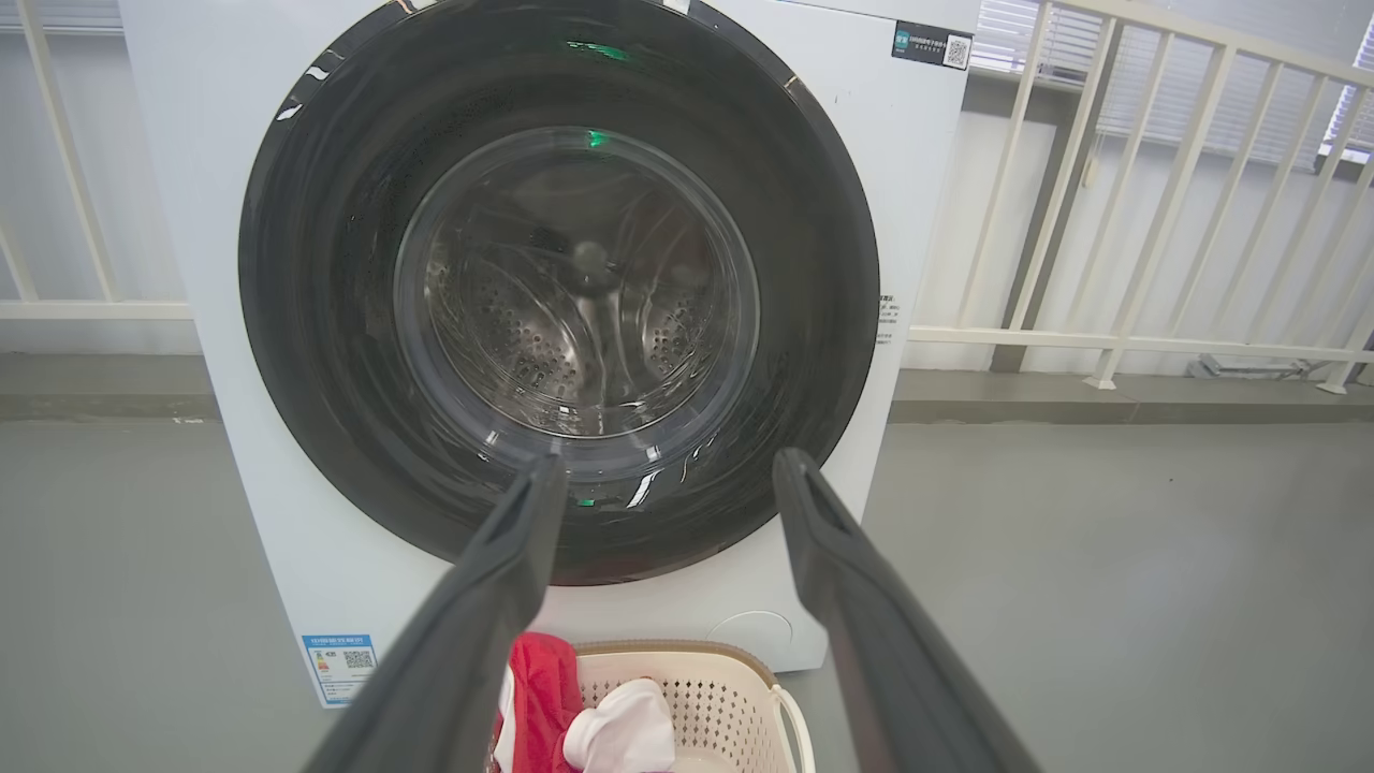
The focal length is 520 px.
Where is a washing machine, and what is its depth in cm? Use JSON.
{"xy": [551, 216], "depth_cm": 42.3}
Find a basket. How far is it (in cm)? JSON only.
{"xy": [727, 696], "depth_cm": 55.3}
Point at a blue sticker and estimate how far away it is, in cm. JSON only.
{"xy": [340, 653], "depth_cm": 53.7}
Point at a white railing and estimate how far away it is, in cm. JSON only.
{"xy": [1224, 41], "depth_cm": 129.8}
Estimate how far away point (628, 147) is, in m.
0.383
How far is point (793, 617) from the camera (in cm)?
61.4
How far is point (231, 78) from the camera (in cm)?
32.8
